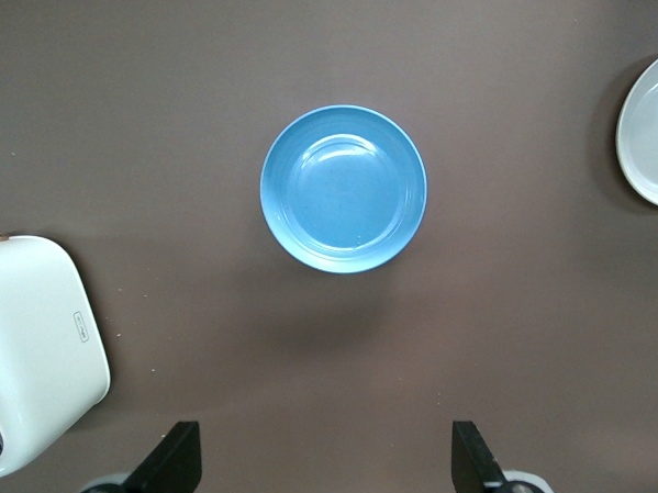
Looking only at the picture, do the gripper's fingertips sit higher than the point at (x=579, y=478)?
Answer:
Yes.
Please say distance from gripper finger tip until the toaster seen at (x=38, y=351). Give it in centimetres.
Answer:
Roughly 41.7 cm.
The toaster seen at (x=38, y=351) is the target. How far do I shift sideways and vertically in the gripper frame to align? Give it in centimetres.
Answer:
Left 31.6 cm, then down 4.8 cm.
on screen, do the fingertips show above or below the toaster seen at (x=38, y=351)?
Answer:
Below.
